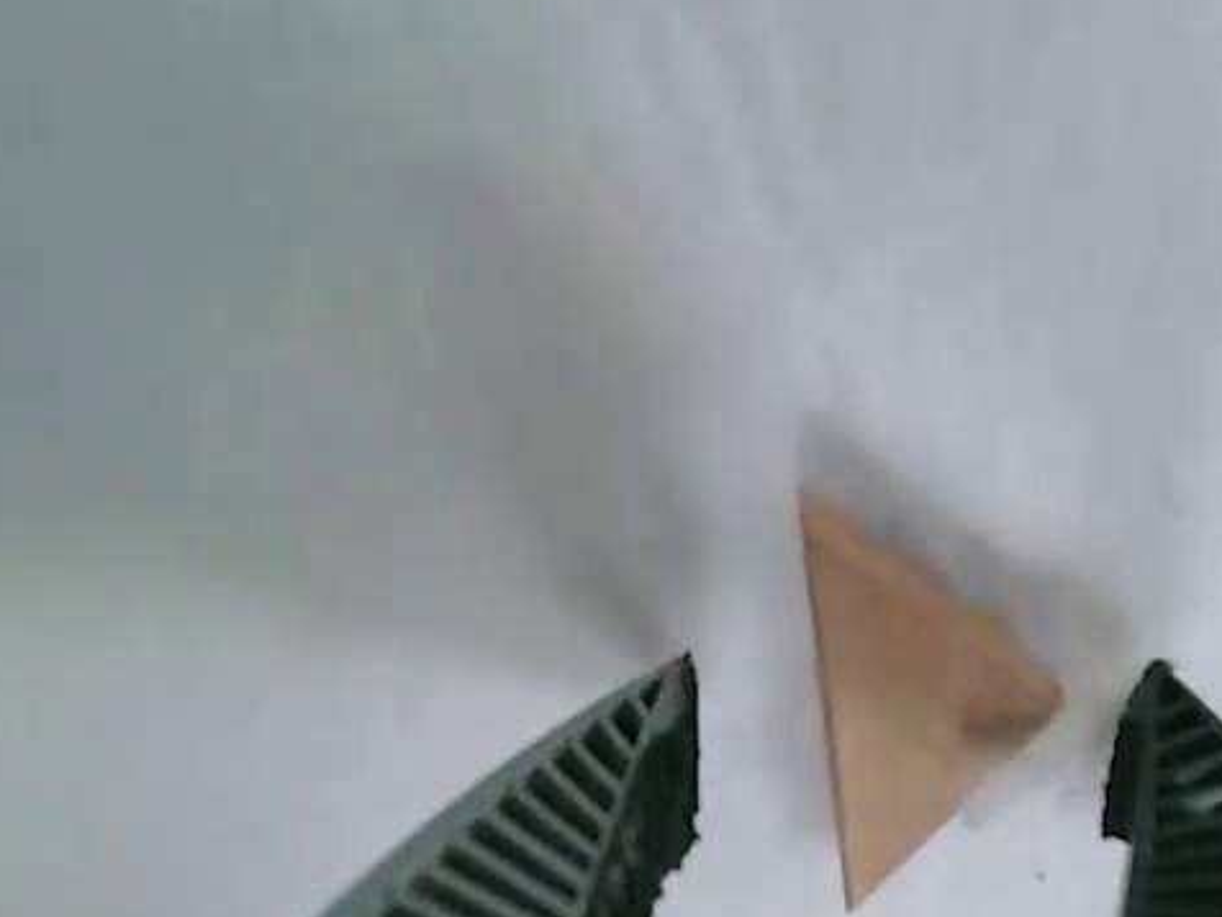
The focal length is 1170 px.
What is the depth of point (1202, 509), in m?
0.126
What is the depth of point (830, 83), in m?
0.108
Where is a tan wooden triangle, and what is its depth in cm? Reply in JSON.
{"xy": [904, 728], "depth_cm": 13.2}
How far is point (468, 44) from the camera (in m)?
0.106
